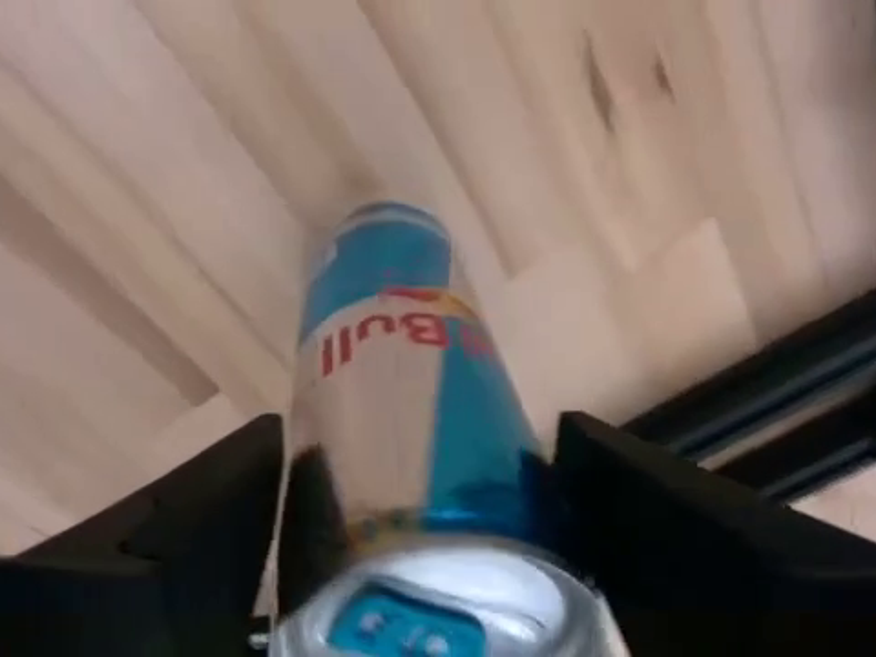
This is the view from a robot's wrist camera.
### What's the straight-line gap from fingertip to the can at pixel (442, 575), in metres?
Approximately 0.037 m.

